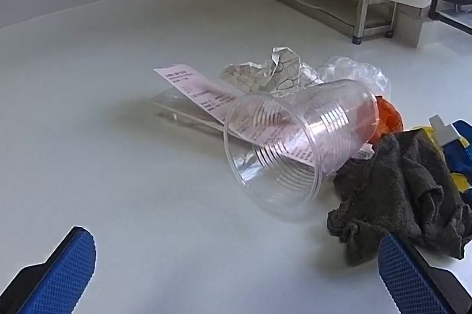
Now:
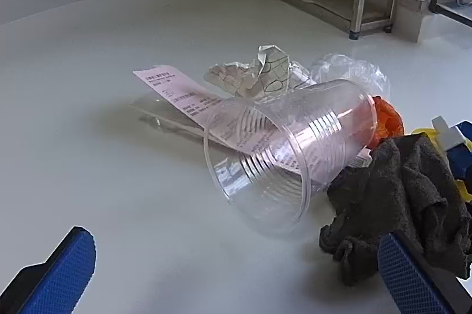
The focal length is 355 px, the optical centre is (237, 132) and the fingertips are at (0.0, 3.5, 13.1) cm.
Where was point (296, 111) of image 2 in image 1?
[306, 107]
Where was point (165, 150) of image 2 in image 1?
[181, 143]
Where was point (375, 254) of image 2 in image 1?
[377, 243]
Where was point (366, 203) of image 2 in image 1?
[369, 190]
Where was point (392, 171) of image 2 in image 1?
[392, 161]
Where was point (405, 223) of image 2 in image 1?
[404, 206]
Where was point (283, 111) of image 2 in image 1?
[294, 107]
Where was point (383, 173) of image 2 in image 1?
[384, 162]
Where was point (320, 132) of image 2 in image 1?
[329, 125]
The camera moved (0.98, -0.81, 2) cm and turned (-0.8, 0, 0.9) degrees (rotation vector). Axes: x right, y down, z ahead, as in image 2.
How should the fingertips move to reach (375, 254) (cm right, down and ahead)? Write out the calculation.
Same point in image 1: (377, 243)
Lens distortion: too large to triangulate
Depth by eye ≈ 15.7 cm
Right of the camera ≈ 6.7 cm
Down from the camera ≈ 6.0 cm
From the fingertips = (right, down, depth) - fingertips = (6.7, 6.0, 15.7) - (0.0, 3.5, 13.1) = (6.7, 2.5, 2.6) cm
Between the fingers? no
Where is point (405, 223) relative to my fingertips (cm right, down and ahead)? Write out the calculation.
Same point in image 1: (404, 206)
Lens distortion: noticeable, but triangulation still works here
Without the rotation = (404, 206) rotated by (0.8, 0, -0.9) degrees = (405, 198)
Disparity in y = 198 - 223 = -25 px
Pixels from centre = 198 - 132 = 66 px
Depth = (focal length * move down - pixels from centre * move ahead) / disparity = (355 * (-0.81) - 66 * 2) / (-25) = (-287.55 - 132) / (-25) = -419.55 / (-25) = 16.8 cm
Right of the camera ≈ 8.9 cm
Down from the camera ≈ 4.8 cm
From the fingertips = (right, down, depth) - fingertips = (8.9, 4.8, 16.8) - (0.0, 3.5, 13.1) = (8.9, 1.3, 3.7) cm
Between the fingers? no
